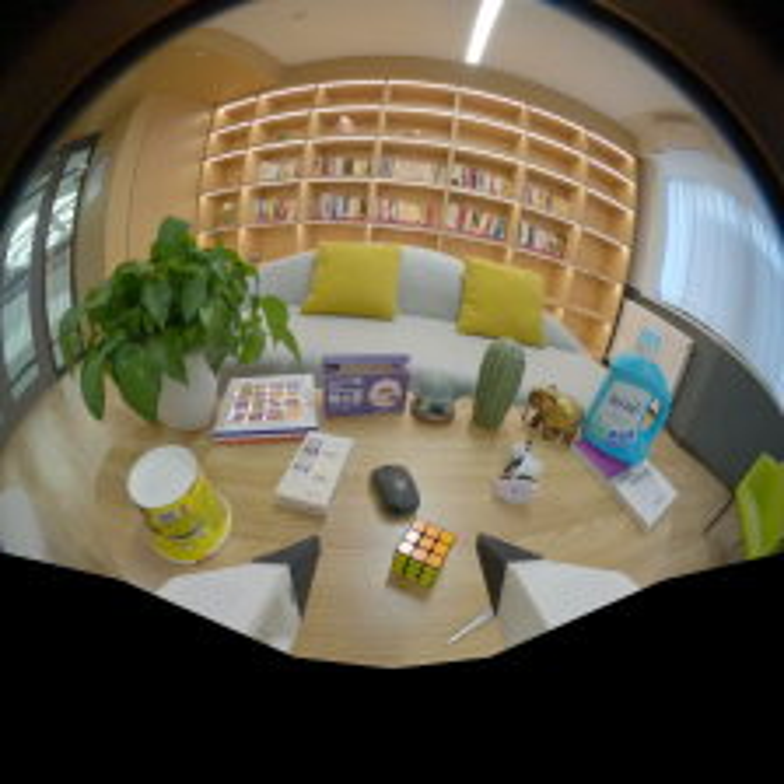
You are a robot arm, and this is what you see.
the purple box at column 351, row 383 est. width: 11 centimeters
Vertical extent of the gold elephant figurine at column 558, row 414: 9 centimeters
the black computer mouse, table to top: 3 centimeters
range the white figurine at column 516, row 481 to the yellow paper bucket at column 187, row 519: 45 centimeters
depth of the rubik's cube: 30 centimeters
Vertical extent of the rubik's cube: 5 centimeters
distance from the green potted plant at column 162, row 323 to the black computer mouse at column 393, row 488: 40 centimeters
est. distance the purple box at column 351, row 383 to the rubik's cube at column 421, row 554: 34 centimeters
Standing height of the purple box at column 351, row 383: 11 centimeters
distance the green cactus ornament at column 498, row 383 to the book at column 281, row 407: 41 centimeters
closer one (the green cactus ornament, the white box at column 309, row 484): the white box
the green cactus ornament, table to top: 17 centimeters
